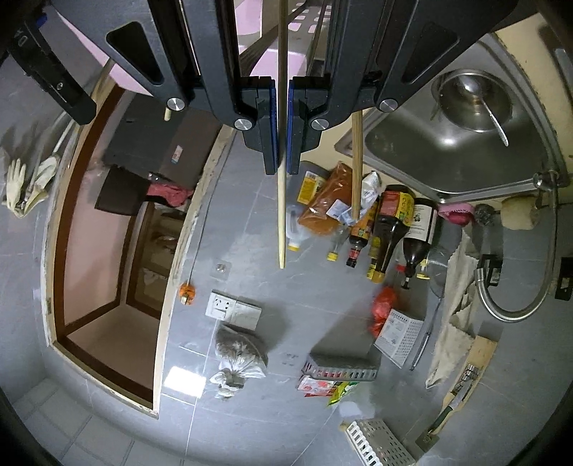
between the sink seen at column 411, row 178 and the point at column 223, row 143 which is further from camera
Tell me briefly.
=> Looks like the point at column 223, row 143.
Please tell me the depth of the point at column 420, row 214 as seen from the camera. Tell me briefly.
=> 53.3cm or so.
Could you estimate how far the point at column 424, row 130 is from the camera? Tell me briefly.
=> It's about 44.4cm away.
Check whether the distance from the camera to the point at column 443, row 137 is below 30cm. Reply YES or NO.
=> NO.
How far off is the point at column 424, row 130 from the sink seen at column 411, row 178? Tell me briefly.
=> About 13.7cm.
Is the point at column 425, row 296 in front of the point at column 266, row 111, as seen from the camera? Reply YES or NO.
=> NO.
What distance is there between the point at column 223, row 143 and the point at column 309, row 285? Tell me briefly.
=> Roughly 55.3cm in a straight line.
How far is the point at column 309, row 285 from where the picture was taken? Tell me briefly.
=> 69.9cm from the camera.
